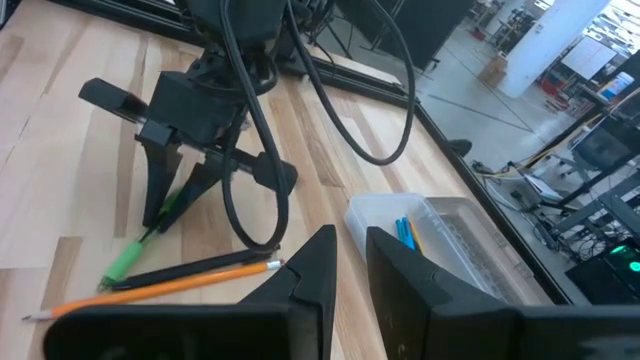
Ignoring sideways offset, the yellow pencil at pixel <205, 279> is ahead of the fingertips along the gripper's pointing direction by one hundred thirty-one millimetres.
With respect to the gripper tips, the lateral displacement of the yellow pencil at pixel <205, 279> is one hundred eight millimetres to the left.
